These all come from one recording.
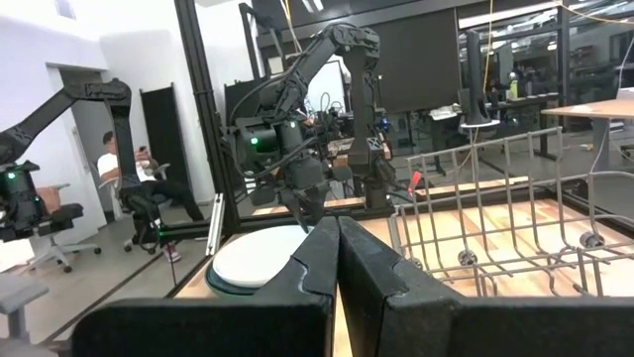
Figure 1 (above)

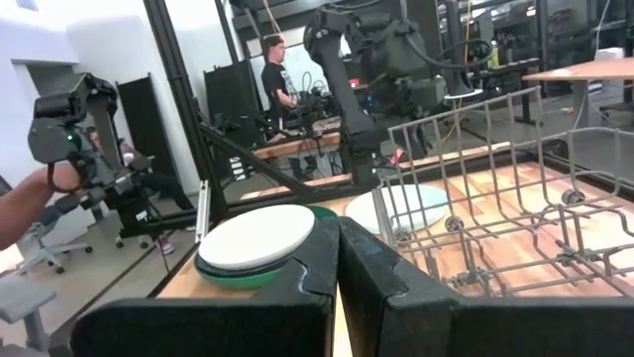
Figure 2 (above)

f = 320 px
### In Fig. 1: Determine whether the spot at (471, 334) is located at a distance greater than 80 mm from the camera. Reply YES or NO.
NO

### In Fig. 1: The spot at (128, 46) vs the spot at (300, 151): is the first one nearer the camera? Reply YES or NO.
NO

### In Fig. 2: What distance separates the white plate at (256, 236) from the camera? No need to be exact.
About 522 mm

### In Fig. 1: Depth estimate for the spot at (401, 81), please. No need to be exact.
About 3964 mm

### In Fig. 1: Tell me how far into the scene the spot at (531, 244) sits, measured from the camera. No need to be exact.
About 506 mm

